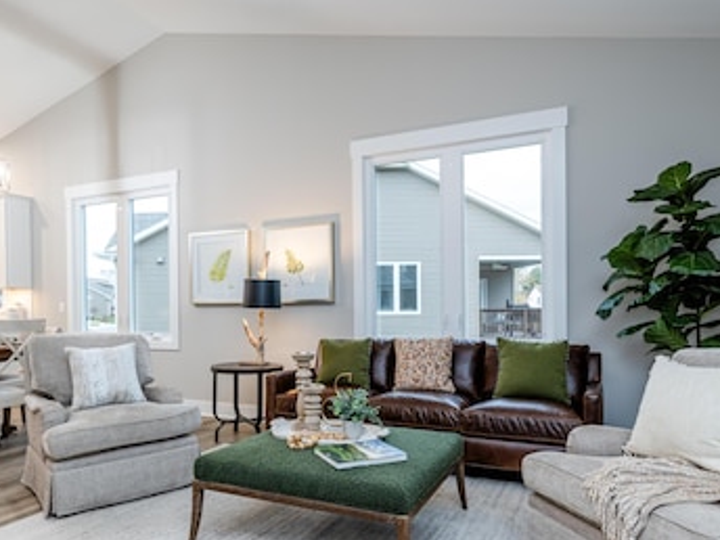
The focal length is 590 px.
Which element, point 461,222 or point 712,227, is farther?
point 461,222

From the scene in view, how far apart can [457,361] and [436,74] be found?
7.78ft

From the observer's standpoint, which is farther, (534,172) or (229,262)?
(229,262)

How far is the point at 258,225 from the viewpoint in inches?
224

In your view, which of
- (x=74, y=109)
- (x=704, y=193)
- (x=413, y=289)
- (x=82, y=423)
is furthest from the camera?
(x=74, y=109)

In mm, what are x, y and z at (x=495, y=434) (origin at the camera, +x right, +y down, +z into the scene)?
(827, 1036, 3749)

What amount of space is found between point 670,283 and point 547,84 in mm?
1920

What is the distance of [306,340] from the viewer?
5.44 meters

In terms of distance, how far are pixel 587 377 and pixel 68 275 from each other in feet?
18.3

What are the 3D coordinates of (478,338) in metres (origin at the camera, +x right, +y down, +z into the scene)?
(0.94, 0.57, 4.92)

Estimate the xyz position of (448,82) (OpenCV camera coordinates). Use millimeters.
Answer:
(697, -1516, 5059)

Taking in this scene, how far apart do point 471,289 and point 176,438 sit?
2644 millimetres

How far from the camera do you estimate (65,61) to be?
617 centimetres

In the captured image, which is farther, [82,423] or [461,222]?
[461,222]

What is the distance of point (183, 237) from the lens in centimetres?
603

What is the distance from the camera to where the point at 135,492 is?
322 centimetres

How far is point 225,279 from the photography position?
5.77m

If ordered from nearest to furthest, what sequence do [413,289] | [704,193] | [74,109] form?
[704,193]
[413,289]
[74,109]

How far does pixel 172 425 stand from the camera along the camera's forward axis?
11.3ft

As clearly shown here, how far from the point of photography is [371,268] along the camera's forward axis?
5227 millimetres

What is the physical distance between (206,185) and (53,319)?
2.64 m

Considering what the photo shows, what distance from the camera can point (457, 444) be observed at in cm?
298

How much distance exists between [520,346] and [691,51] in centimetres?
233
